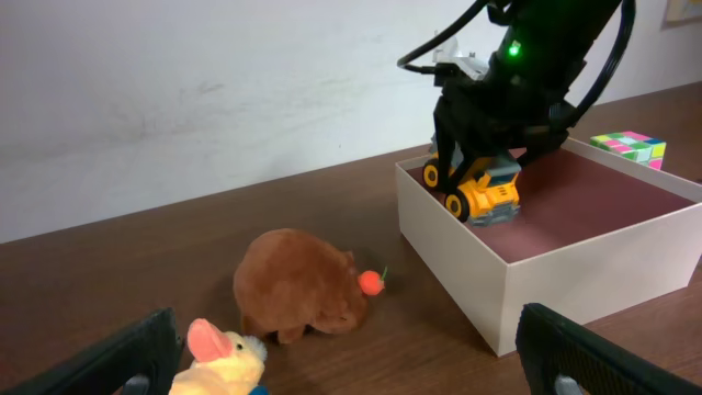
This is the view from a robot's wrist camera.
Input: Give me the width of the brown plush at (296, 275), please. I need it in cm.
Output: 10.4 cm
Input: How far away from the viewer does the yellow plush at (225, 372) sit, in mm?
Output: 240 mm
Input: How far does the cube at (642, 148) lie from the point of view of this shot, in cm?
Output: 42.7 cm
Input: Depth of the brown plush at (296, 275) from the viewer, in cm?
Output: 28.3 cm
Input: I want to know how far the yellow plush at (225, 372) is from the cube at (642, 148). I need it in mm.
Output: 508 mm
